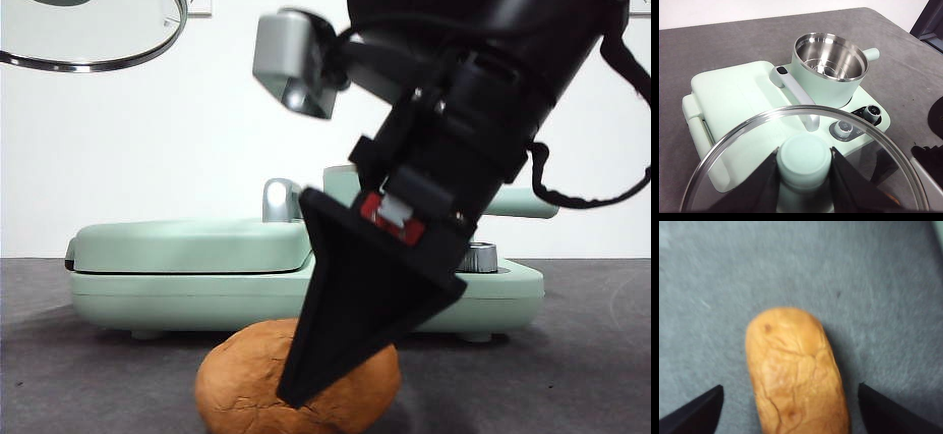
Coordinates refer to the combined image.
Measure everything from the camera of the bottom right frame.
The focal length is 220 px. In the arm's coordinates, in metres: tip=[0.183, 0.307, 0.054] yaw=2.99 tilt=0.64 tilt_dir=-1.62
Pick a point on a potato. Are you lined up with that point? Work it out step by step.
Potato: at (796, 383)
Spot straight below the gripper: (792, 391)
Error right in the picture ~ 0.004 m
Error up in the picture ~ 0.004 m
Picture right, in the arm's axes = (cos(yaw), sin(yaw)) = (cos(2.99), sin(2.99)) = (-0.989, 0.151)
Picture up, in the arm's axes = (-sin(yaw), cos(yaw)) = (-0.151, -0.989)
Move = error right * picture right + error up * picture up = 0.004 * (-0.989, 0.151) + 0.004 * (-0.151, -0.989) = (-0.005, -0.003) m
Goal = tip + move = (0.183, 0.307) + (-0.005, -0.003) = (0.178, 0.304) m
Distance to move = sqrt((-0.005)**2 + (-0.003)**2) = 0.006 m
Lined up (within 0.02 m)? 0.006 < 0.02, so yes
